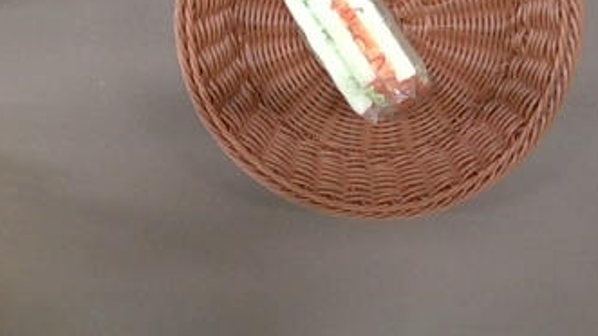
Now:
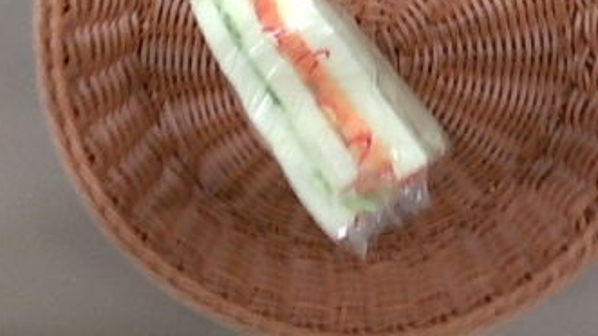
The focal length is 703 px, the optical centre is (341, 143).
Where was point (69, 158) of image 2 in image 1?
[188, 68]
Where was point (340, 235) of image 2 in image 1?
[361, 113]
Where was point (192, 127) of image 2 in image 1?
[262, 60]
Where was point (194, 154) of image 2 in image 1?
[261, 79]
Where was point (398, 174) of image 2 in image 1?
[399, 79]
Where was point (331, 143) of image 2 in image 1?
[360, 60]
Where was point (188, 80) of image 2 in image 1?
[264, 29]
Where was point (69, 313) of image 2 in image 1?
[158, 190]
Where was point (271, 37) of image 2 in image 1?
out of view
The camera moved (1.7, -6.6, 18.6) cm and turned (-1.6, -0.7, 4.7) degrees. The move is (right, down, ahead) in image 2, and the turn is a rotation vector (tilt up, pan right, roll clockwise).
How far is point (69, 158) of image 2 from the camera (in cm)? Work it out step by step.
In image 1: (188, 68)
Lens distortion: small
Corrected for the turn = (188, 68) rotated by (1.6, 0.7, -4.7) degrees = (190, 61)
Parallax in x = 190 - 69 = 121 px
Pixels from centre = 190 - 341 = -151 px
Depth = (focal length * move right - pixels from centre * move ahead) / parallax = (703 * 1.7 - (-151) * 18.6) / 121 = (1195.1 - (-2808.6)) / 121 = 4003.7 / 121 = 33.1 cm
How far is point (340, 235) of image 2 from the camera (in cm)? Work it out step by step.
In image 1: (361, 113)
Lens distortion: small
Corrected for the turn = (361, 113) rotated by (1.6, 0.7, -4.7) degrees = (366, 91)
Parallax in y = 91 - 235 = -144 px
Pixels from centre = 91 - 143 = -52 px
Depth = (focal length * move down - pixels from centre * move ahead) / parallax = (703 * (-6.6) - (-52) * 18.6) / (-144) = (-4639.8 - (-967.2)) / (-144) = -3672.6 / (-144) = 25.5 cm
